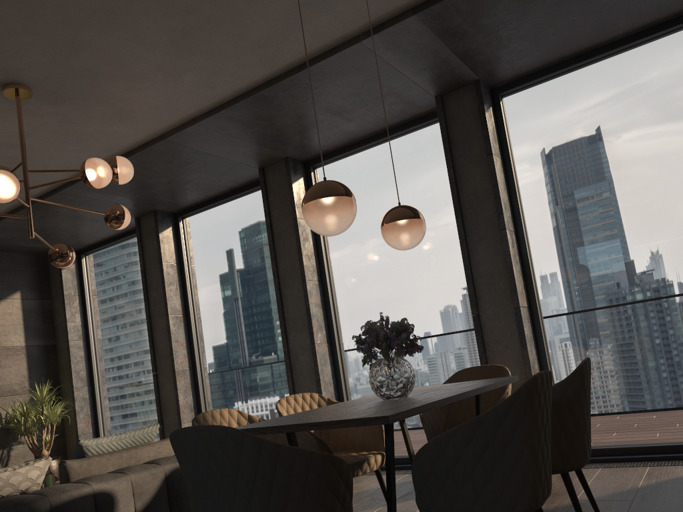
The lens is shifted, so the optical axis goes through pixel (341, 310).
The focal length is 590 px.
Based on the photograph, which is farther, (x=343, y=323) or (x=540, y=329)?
(x=343, y=323)

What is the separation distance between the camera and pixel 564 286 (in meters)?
4.51

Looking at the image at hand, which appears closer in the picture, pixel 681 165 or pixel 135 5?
pixel 135 5

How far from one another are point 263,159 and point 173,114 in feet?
3.93

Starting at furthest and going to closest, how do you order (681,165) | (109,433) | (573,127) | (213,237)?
(109,433) > (213,237) > (573,127) > (681,165)

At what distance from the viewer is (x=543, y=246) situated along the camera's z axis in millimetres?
4599

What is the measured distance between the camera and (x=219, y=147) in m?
5.15

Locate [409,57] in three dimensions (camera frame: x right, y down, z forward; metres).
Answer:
(0.47, -1.76, 4.09)

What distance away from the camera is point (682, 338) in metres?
4.08

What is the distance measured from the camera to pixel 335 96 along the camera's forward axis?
452cm

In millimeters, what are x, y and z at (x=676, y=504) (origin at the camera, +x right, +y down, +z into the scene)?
(1733, 1006, 3046)

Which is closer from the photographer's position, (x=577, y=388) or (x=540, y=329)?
(x=577, y=388)

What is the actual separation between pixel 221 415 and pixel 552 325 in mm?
2793

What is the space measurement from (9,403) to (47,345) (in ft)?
2.86

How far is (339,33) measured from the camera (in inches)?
148

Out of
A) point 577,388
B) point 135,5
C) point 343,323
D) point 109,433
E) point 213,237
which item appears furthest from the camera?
point 109,433

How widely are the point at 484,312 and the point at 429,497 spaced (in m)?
2.78

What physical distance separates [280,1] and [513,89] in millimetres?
2190

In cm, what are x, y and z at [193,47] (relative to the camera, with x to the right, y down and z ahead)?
(-93, -164, 368)

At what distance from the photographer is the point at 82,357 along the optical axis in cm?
764

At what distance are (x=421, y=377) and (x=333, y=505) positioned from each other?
3.36m

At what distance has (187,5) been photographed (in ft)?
10.7

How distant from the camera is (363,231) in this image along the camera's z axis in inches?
216
